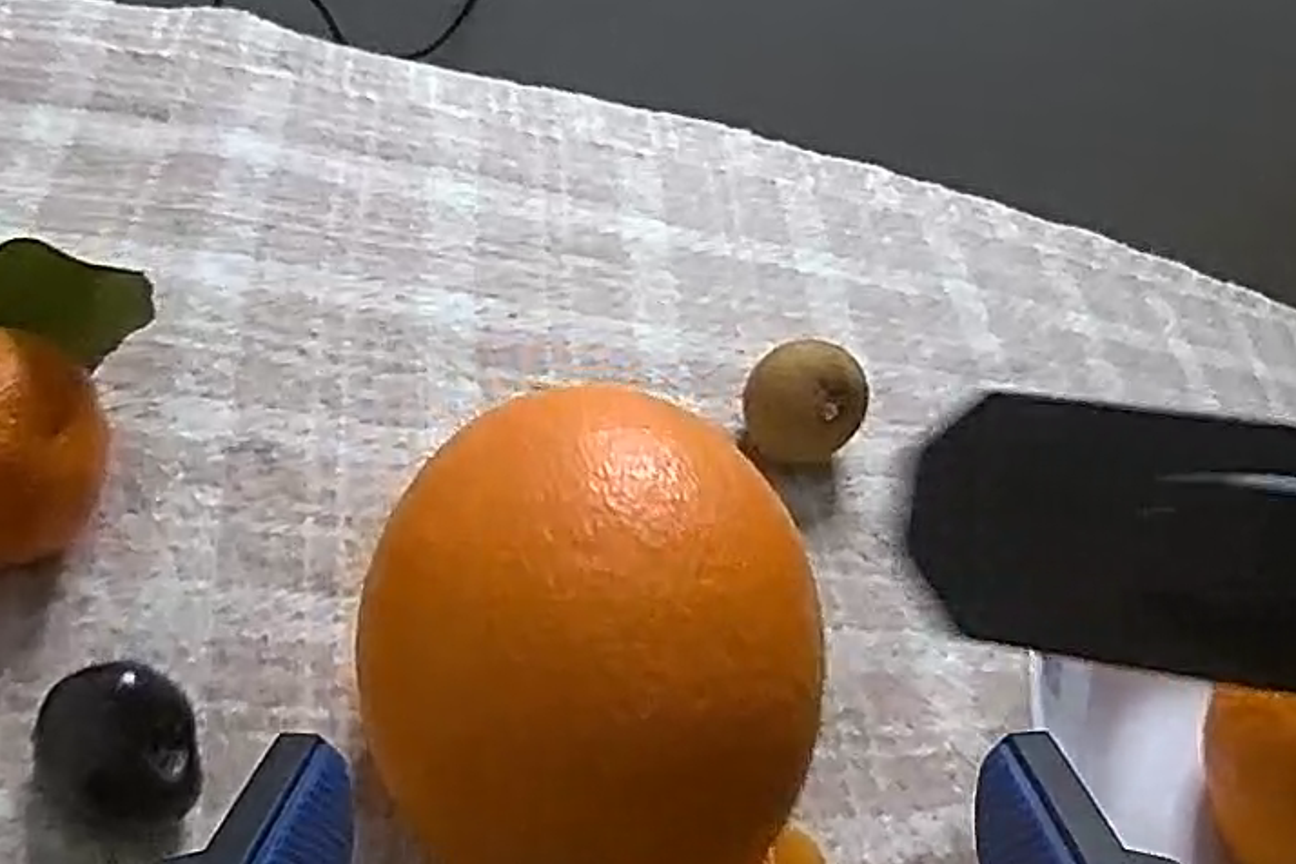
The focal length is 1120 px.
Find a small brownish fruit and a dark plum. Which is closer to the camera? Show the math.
Small brownish fruit: pixel (806, 398), depth ≈ 22.8 cm
Dark plum: pixel (117, 743), depth ≈ 13.5 cm
Depths: 13.5 < 22.8
Answer: dark plum
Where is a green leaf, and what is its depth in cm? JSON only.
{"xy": [58, 300], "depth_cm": 15.5}
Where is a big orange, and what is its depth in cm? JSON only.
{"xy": [594, 647], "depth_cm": 12.6}
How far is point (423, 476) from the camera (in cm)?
14.4
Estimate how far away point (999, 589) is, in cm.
7.7
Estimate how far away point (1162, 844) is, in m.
0.205
